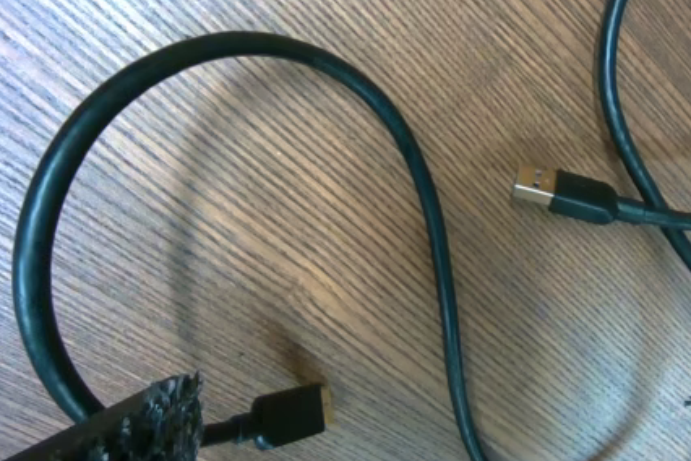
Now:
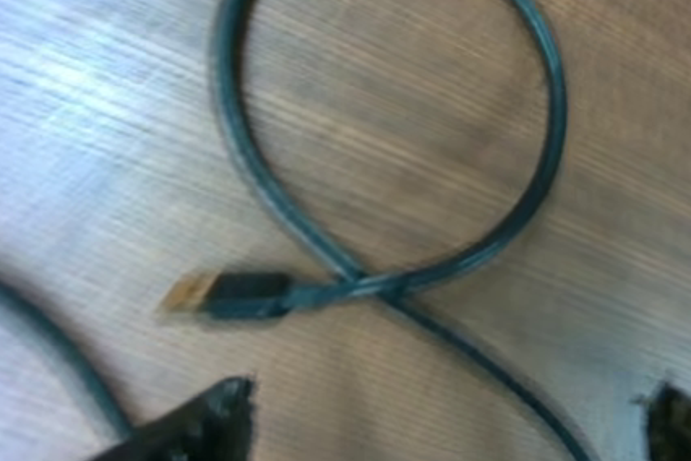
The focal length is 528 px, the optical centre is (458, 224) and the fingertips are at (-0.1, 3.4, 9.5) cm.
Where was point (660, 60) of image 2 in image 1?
out of view
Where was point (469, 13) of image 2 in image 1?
out of view
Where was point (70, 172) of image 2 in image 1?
[478, 50]
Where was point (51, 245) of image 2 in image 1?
[446, 104]
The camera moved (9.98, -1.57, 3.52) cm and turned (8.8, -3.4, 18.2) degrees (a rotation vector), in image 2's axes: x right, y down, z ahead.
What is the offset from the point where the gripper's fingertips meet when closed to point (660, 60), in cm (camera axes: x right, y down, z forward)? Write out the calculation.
Match in image 1: out of view, so can't triangulate
Depth ≈ 17.3 cm
Right of the camera = (x - centre x) * depth / focal length = (660 - 458) * 17.3 / 528 = 6.6 cm
Down from the camera = (y - centre y) * depth / focal length = (60 - 224) * 17.3 / 528 = -5.4 cm
Offset = (right, down, depth) - fingertips = (6.6, -5.4, 17.3) - (-0.1, 3.4, 9.5) = (6.7, -8.8, 7.8) cm
Between the fingers? no
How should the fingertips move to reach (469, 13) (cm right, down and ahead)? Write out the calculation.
Match in image 1: out of view, so can't triangulate
Depth ≈ 15.5 cm
Right of the camera = (x - centre x) * depth / focal length = (469 - 458) * 15.5 / 528 = 0.3 cm
Down from the camera = (y - centre y) * depth / focal length = (13 - 224) * 15.5 / 528 = -6.2 cm
Offset = (right, down, depth) - fingertips = (0.3, -6.2, 15.5) - (-0.1, 3.4, 9.5) = (0.4, -9.6, 6.0) cm
Between the fingers? no
